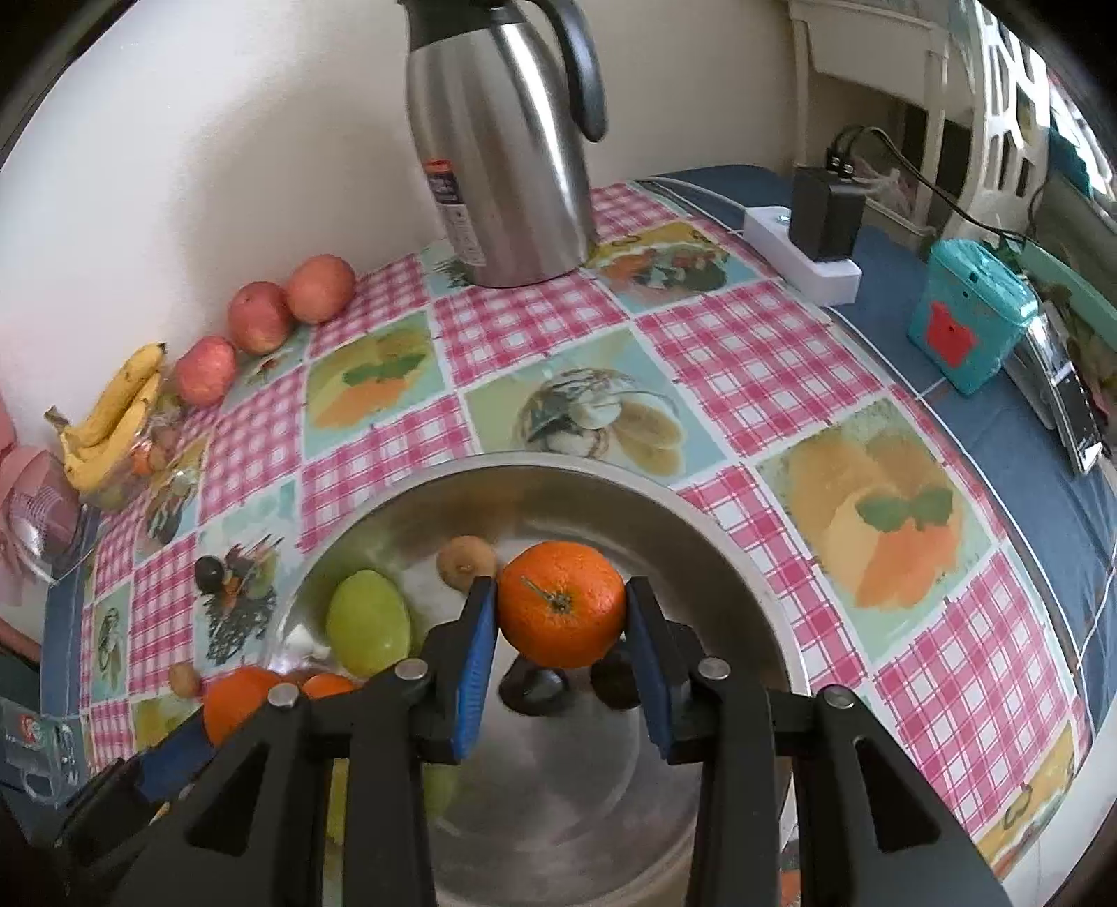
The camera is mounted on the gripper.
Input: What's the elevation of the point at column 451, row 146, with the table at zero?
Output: 4.9 inches
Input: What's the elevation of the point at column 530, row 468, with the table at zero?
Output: 1.2 inches
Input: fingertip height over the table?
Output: 2.2 inches
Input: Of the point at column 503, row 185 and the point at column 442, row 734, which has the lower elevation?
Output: the point at column 503, row 185
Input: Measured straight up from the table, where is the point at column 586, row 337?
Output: 0.0 inches
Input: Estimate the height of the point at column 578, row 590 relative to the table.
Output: 3.0 inches
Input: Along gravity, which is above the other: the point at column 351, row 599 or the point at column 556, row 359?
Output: the point at column 351, row 599
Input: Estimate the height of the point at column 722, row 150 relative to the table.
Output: 0.9 inches
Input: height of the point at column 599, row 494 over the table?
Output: 1.0 inches
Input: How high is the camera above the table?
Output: 7.2 inches
